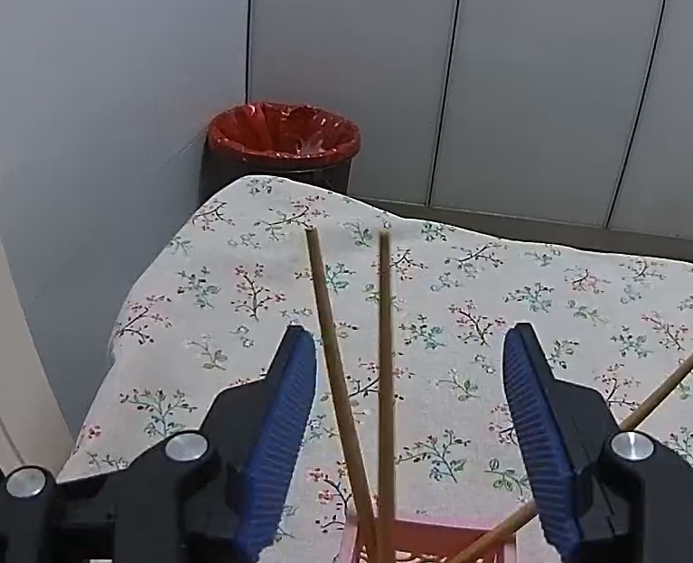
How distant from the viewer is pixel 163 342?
423 millimetres

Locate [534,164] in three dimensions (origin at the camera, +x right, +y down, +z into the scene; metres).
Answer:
(0.384, -0.237, 1.077)

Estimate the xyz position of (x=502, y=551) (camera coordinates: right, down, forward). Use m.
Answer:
(0.067, 0.125, 0.226)

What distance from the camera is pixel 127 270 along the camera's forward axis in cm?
71.8

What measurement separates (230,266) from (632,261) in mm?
450

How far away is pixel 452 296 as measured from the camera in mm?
530

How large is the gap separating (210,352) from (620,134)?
0.942 metres

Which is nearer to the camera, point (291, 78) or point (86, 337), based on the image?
point (86, 337)

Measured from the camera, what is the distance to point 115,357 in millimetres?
398

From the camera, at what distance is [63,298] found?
1.863 ft

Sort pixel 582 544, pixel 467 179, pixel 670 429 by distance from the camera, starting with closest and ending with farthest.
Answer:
pixel 582 544, pixel 670 429, pixel 467 179

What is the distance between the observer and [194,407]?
1.321 feet

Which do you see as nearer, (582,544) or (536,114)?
(582,544)

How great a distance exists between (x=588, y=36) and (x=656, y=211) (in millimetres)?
437

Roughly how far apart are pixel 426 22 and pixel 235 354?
2.525ft

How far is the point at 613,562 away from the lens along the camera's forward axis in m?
0.067

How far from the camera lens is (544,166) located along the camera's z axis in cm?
107.6
